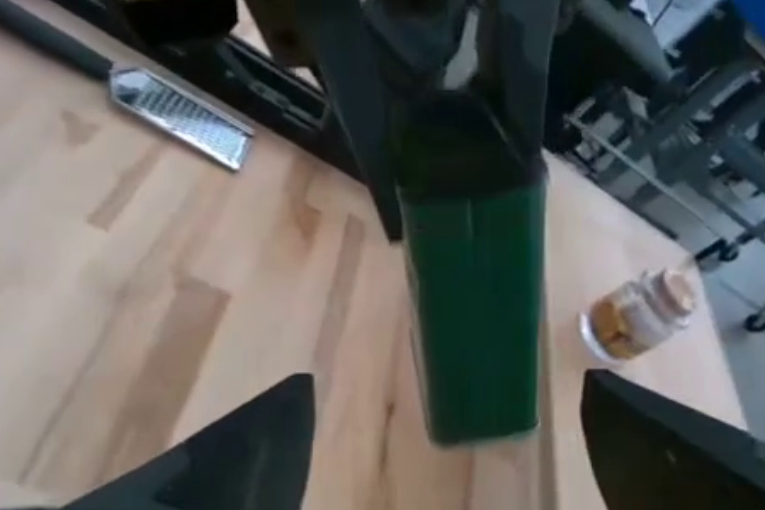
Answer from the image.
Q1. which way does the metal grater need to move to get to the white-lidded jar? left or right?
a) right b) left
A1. a

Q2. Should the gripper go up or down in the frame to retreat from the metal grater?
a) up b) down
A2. b

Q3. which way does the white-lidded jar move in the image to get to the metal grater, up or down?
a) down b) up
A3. b

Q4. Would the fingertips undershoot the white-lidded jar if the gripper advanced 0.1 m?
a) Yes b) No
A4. a

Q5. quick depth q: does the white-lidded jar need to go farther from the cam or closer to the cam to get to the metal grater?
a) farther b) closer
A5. a

